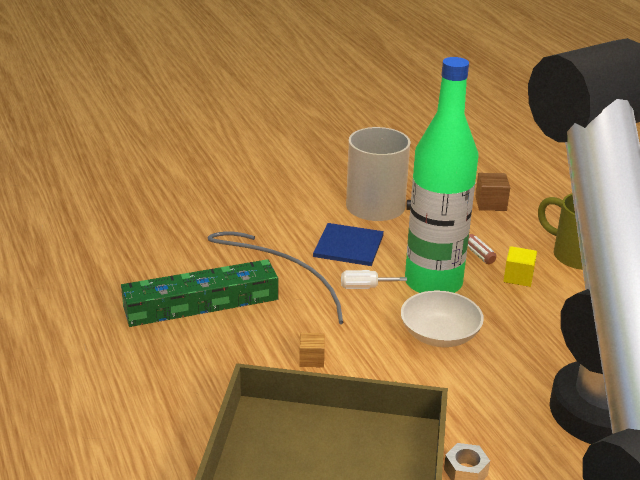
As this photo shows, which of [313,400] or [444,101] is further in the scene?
[444,101]

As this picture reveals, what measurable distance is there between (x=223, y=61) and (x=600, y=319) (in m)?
1.188

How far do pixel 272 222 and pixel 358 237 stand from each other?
0.423ft

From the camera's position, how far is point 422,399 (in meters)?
1.030

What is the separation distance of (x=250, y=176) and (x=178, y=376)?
18.57 inches

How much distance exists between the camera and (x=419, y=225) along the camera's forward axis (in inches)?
47.05

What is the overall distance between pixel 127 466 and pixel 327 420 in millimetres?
213

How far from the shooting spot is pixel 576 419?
3.317 feet

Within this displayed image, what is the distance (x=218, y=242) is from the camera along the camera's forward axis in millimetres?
1327

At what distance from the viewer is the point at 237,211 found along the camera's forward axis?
1.404 meters

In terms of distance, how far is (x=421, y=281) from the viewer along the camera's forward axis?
1.232 meters

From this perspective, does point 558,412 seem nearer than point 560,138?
No

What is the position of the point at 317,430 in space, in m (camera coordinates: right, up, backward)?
(-0.003, -0.200, -1.024)

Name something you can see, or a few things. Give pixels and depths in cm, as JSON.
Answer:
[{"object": "tile", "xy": [348, 244], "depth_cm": 132.3}, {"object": "screwdriver", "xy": [481, 249], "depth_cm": 130.0}]

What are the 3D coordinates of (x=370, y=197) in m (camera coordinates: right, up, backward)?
(0.071, 0.060, -1.370)

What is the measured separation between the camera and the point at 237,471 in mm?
972

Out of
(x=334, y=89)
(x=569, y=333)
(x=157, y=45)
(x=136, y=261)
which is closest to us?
(x=569, y=333)

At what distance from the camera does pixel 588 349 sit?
3.208 ft
